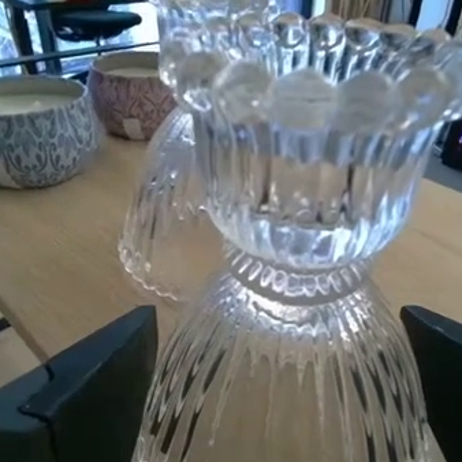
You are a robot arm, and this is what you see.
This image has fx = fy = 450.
To center on the patterned cup at (x=25, y=138), the arm must translate left.
To line up on the patterned cup at (x=25, y=138), the camera view shows the gripper should go up.
